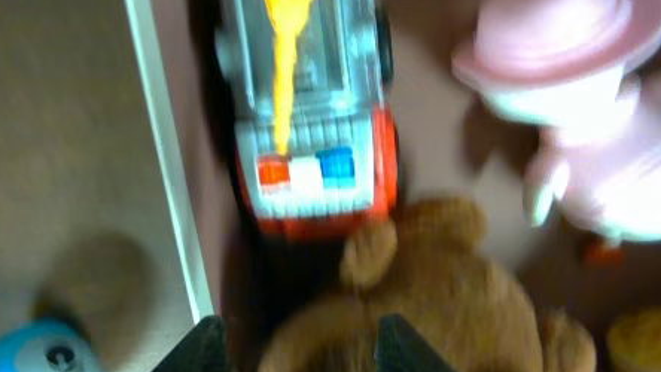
- the brown plush distance from fingertips: 7 cm
